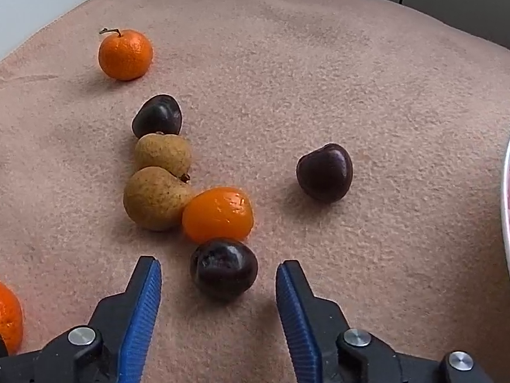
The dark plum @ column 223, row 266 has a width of 22 mm.
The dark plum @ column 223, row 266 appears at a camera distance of 118 mm.
